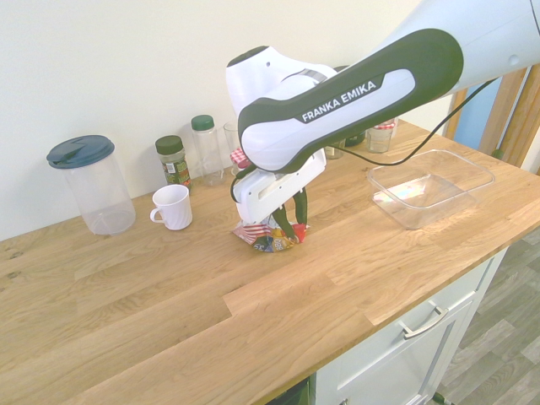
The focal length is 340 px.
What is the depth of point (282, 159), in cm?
39.0
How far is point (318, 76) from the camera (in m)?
0.428
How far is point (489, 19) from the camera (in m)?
0.260
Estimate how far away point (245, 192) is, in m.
0.533
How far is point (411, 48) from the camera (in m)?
0.275
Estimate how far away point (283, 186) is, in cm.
58.3
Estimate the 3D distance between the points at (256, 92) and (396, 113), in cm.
21.8
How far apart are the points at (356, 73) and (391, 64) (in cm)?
3.1
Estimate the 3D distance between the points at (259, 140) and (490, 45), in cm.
22.9
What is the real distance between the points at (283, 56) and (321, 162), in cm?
22.8
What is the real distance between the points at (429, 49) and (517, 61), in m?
0.077
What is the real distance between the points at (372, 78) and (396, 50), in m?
0.028
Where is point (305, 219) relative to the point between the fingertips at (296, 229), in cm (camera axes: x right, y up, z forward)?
1.8, 2.1, -0.9
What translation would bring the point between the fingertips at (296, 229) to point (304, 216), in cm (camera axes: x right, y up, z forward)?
1.4, 2.8, -1.4
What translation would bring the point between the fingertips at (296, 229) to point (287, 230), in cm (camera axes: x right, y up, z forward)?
-2.1, 0.1, -3.6
